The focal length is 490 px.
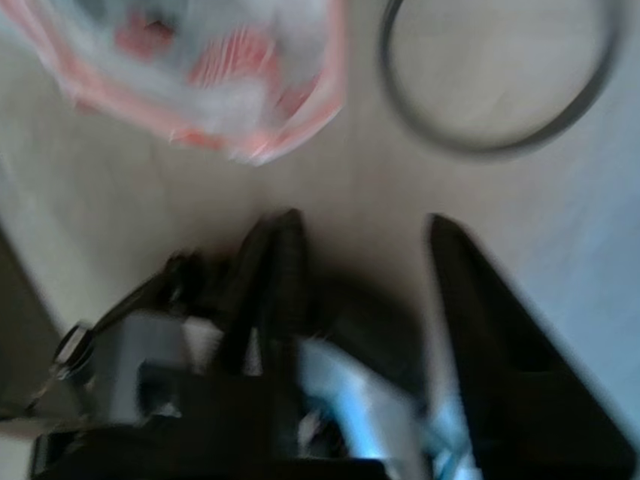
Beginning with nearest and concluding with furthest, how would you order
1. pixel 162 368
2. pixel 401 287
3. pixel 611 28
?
pixel 611 28, pixel 162 368, pixel 401 287

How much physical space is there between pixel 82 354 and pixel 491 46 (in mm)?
593

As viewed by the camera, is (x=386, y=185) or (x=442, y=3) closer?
(x=442, y=3)

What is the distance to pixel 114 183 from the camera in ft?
2.549

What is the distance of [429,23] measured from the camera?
0.530 meters

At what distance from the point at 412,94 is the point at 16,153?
647 mm

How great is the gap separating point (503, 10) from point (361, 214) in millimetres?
317

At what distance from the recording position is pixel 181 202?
30.35 inches

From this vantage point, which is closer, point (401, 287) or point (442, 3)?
point (442, 3)

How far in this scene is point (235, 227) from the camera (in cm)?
77.5

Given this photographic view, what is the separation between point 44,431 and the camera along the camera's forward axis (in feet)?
1.600

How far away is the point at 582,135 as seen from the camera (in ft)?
1.836

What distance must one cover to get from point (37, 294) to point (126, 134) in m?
0.514

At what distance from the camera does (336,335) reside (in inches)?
21.11

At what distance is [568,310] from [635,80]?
1.139ft

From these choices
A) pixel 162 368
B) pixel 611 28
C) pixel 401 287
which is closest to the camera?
pixel 611 28

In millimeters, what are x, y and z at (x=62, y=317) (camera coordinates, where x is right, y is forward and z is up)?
(-556, 1036, -166)

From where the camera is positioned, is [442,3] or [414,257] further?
[414,257]

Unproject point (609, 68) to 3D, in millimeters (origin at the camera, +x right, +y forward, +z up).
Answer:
(313, 510, 185)

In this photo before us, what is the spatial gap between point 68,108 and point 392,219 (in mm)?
510

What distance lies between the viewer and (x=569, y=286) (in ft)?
2.262

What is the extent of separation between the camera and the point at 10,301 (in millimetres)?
1016

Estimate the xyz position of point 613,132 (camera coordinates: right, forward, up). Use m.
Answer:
(0.341, 0.548, 0.125)
